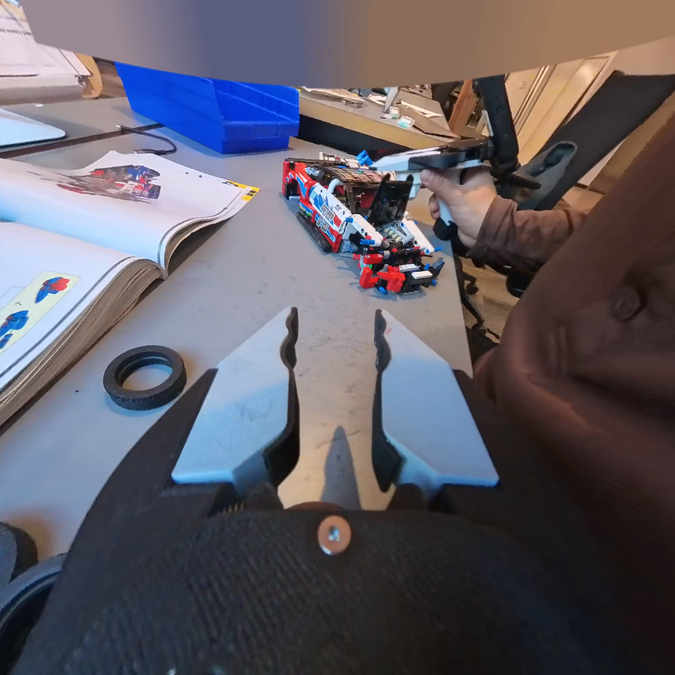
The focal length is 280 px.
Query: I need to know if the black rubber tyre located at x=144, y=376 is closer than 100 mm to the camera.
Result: no
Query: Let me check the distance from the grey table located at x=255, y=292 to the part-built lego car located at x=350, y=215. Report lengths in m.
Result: Close to 0.145 m.
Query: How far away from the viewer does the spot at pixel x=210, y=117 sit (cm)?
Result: 48.1 cm.
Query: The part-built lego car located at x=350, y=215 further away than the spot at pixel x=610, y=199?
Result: yes
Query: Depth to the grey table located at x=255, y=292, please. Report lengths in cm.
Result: Depth: 27.2 cm.
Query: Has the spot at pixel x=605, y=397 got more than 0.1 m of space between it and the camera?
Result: yes
